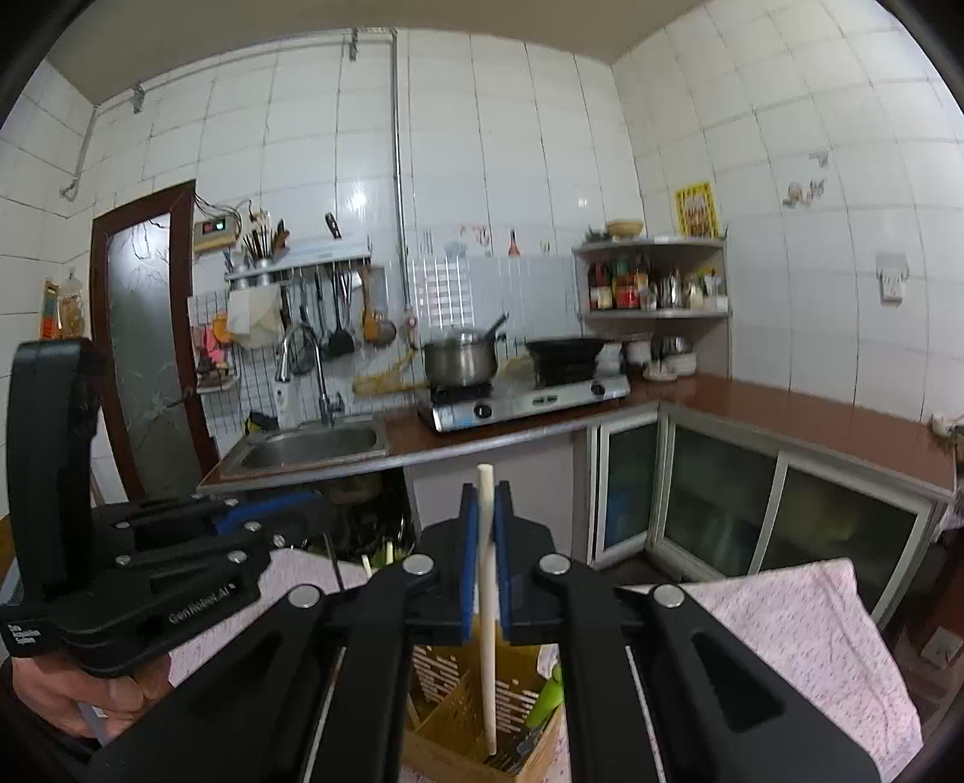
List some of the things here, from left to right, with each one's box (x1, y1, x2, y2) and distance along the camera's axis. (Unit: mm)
1. stainless steel sink: [221, 418, 387, 476]; 1121 mm
2. white cloth: [227, 285, 283, 349]; 1125 mm
3. metal faucet: [275, 322, 345, 427]; 1288 mm
4. black ladle: [328, 267, 355, 356]; 1263 mm
5. silver gas stove: [418, 375, 630, 432]; 1067 mm
6. stainless steel pot: [423, 317, 505, 388]; 1174 mm
7. yellow bowl: [607, 219, 645, 239]; 1420 mm
8. stainless steel pot: [657, 336, 693, 358]; 1650 mm
9. stainless steel pot: [659, 270, 684, 308]; 1446 mm

